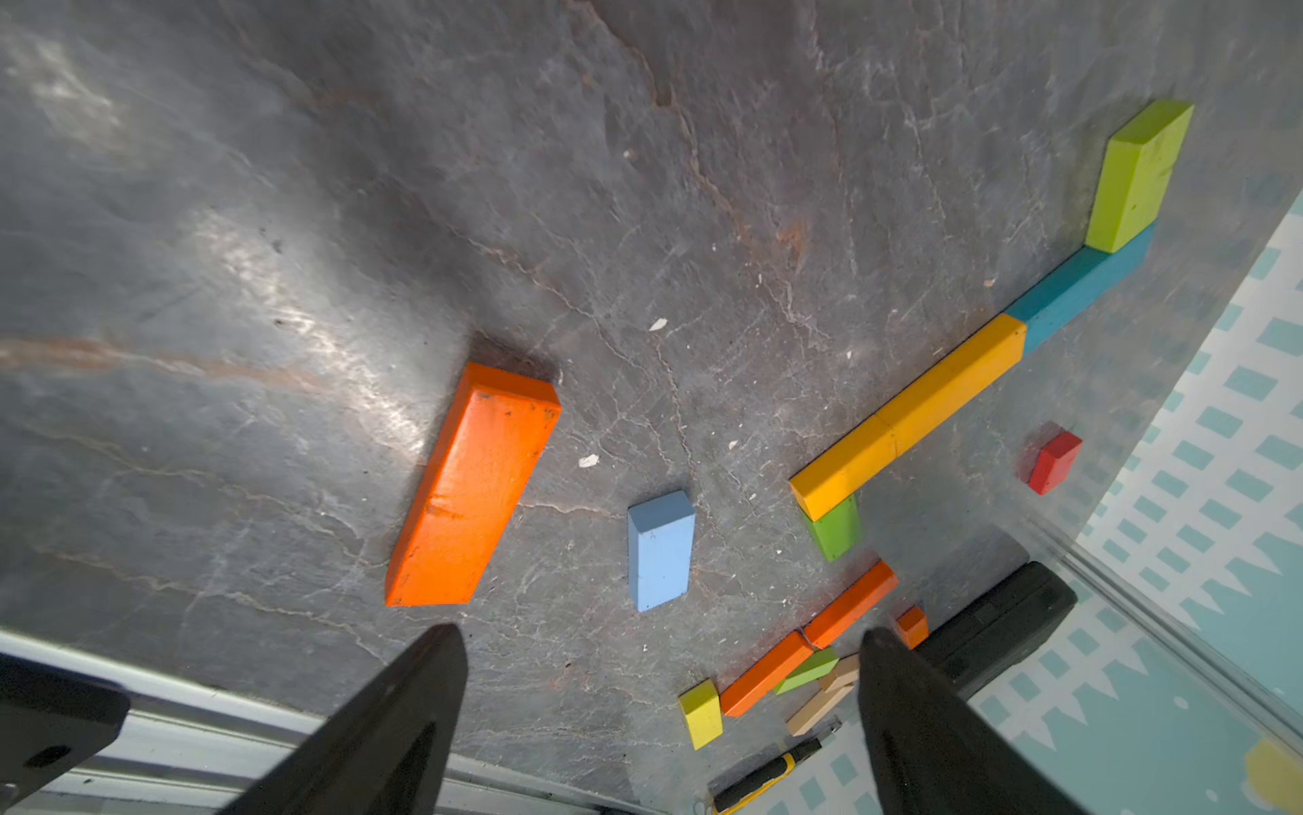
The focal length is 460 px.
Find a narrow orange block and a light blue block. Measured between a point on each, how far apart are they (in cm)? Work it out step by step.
Narrow orange block: pixel (762, 677), depth ≈ 38.2 cm
Light blue block: pixel (662, 521), depth ≈ 20.3 cm
Difference in the image plane ≈ 18.9 cm
Depth difference = 38.2 − 20.3 = 17.9 cm
Distance = √(difference in the image plane² + depth difference²) = √(18.9² + 17.9²) = 26.0 cm
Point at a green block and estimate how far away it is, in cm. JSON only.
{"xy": [1142, 151], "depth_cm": 20.6}
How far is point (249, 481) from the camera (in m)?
0.130
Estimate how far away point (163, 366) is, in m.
0.108
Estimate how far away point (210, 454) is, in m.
0.122
